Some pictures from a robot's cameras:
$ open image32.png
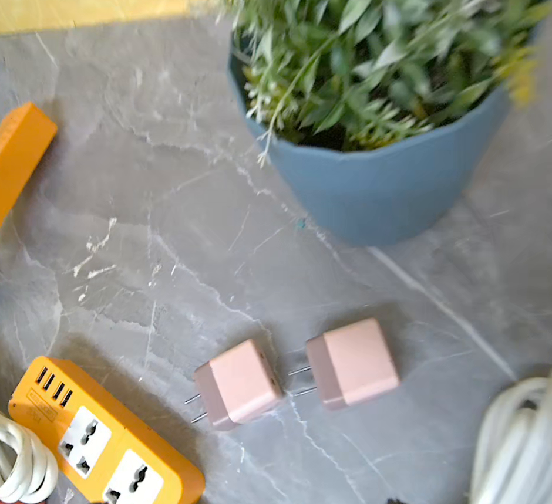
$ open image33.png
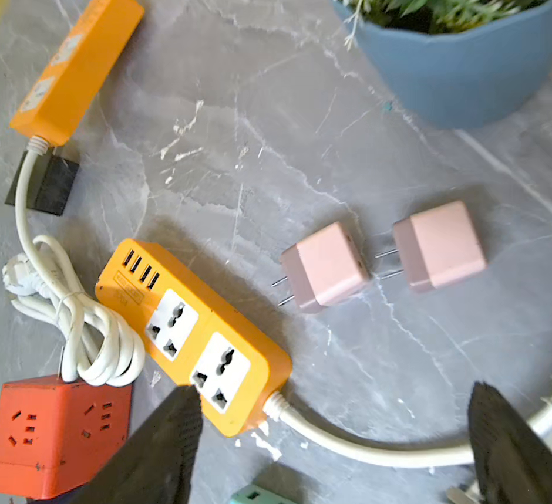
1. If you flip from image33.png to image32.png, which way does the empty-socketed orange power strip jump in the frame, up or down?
Down
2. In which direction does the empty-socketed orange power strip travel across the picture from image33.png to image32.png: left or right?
Left
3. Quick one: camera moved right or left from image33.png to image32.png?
Right
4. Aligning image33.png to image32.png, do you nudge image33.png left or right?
Left
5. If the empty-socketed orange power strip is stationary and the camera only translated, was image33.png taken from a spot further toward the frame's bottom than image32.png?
Yes
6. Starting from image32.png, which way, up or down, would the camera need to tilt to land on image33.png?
Down
